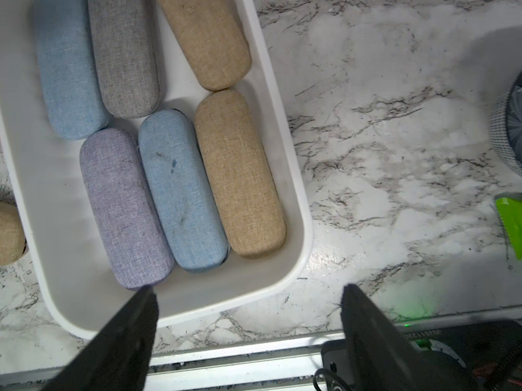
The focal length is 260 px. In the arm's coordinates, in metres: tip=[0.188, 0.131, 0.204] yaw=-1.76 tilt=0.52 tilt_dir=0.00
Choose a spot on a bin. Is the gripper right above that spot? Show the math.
Bin: pixel (45, 191)
Where the gripper would land: (269, 222)
Offset right in the image ~ -0.218 m
Offset up in the image ~ 0.023 m
Image right, in the arm's axes = (cos(yaw), sin(yaw)) = (cos(-1.76), sin(-1.76)) = (-0.188, -0.982)
Image up, in the arm's axes = (-sin(yaw), cos(yaw)) = (0.982, -0.188)
Move = offset right * image right + offset up * image up = -0.218 * (-0.188, -0.982) + 0.023 * (0.982, -0.188) = (0.064, 0.210) m
Target = tip + move = (0.188, 0.131) + (0.064, 0.210) = (0.252, 0.341) m
Length of the move = sqrt(0.064**2 + 0.210**2) = 0.220 m
Lined up (within 0.02 m)? 0.220 >= 0.02, so no
